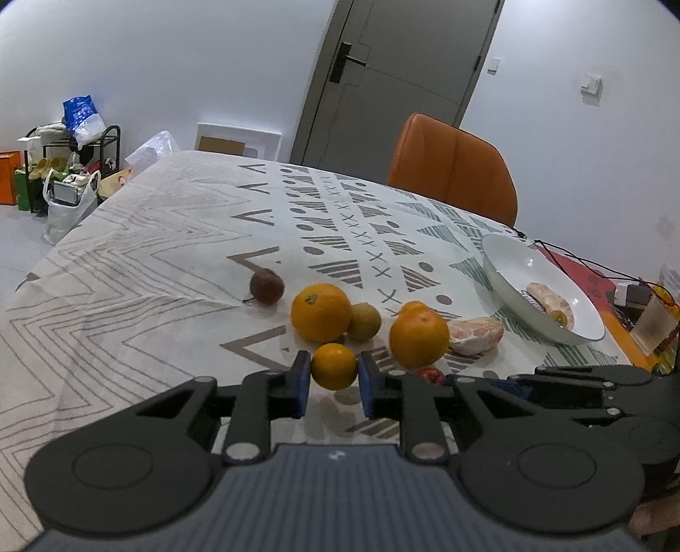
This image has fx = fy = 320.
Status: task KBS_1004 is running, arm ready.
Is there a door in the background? Yes, there is a door in the background.
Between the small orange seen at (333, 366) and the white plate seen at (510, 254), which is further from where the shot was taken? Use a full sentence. Between the small orange seen at (333, 366) and the white plate seen at (510, 254), the one that lies farther from the camera is the white plate.
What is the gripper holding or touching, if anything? A small round orange fruit
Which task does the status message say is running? KBS_1004
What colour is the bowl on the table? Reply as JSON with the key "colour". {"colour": "white"}
